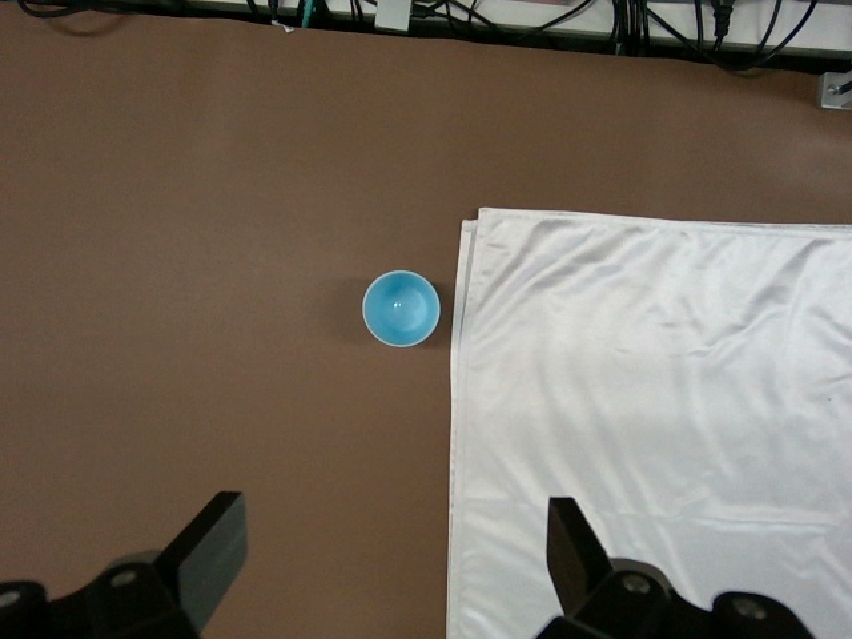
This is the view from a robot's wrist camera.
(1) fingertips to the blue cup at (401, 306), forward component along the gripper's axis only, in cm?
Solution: 43.1 centimeters
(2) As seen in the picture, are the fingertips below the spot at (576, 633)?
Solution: no
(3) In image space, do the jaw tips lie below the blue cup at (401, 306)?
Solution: yes
